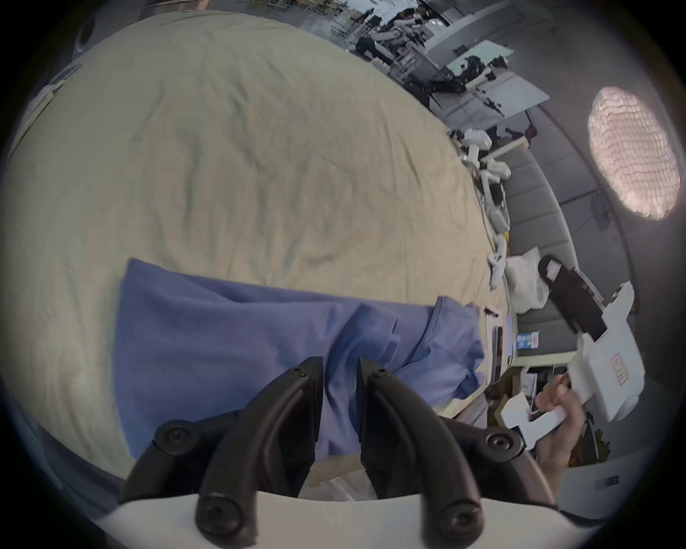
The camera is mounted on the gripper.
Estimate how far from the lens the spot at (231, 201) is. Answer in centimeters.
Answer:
14.6 cm
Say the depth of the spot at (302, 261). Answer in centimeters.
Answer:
17.2 cm
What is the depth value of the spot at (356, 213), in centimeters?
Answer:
22.3 cm
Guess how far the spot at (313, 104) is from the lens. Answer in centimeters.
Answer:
23.5 cm
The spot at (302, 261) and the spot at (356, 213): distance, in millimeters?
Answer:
92 mm
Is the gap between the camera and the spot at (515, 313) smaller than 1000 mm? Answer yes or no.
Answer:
yes
